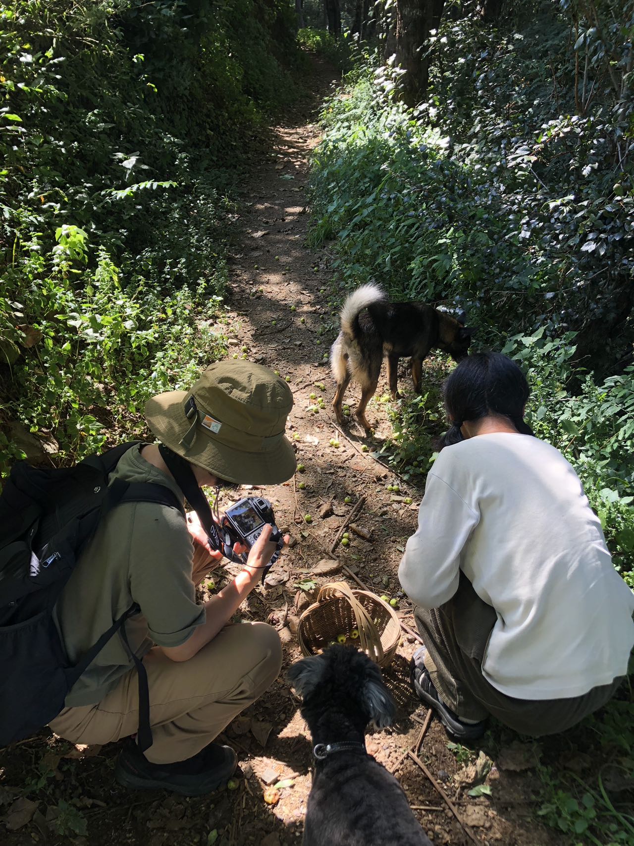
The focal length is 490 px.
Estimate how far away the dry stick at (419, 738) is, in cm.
251.2
